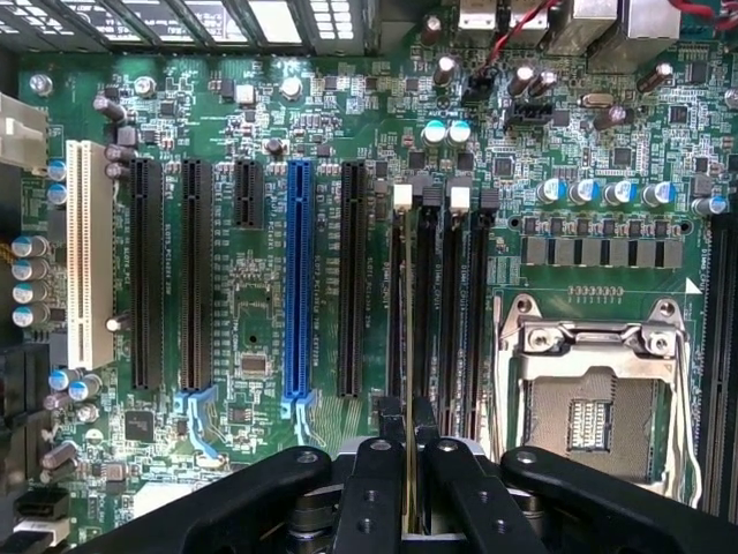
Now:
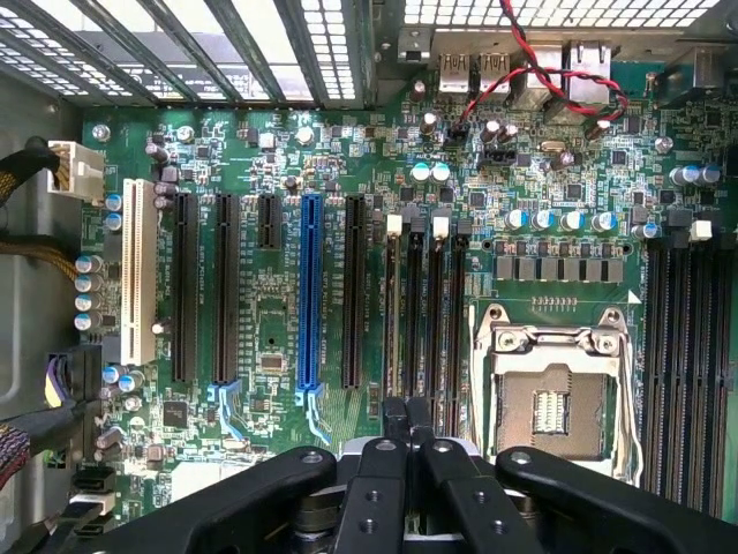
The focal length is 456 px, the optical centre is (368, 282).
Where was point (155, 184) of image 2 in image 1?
[106, 147]
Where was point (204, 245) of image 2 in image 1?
[170, 223]
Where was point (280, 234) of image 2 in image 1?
[263, 210]
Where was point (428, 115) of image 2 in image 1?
[444, 61]
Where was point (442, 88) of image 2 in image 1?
[462, 24]
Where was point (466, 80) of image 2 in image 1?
[492, 14]
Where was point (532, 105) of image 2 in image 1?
[573, 48]
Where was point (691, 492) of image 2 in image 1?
out of view
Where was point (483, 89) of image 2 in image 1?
[514, 24]
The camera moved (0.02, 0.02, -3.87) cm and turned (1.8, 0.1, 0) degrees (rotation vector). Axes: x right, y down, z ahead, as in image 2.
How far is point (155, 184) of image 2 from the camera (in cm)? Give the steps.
In image 1: (106, 147)
Lens distortion: small
Corrected for the turn = (106, 147) rotated by (-1.8, -0.1, 0) degrees = (107, 162)
Shift in x = 107 - 155 = -48 px
Pixels from centre = 107 - 368 = -261 px
Depth = (focal length · move right - pixels from centre · move ahead) / shift = (456 · 0.02 - (-261) · (-3.87)) / (-48) = (9.12 - 1010.07) / (-48) = -1000.95 / (-48) = 20.9 cm
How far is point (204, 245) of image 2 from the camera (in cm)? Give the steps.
In image 1: (170, 223)
Lens distortion: small
Corrected for the turn = (170, 223) rotated by (-1.8, -0.1, 0) degrees = (170, 237)
Shift in x = 170 - 204 = -34 px
Pixels from centre = 170 - 368 = -198 px
Depth = (focal length · move right - pixels from centre · move ahead) / shift = (456 · 0.02 - (-198) · (-3.87)) / (-34) = (9.12 - 766.26) / (-34) = -757.14 / (-34) = 22.3 cm
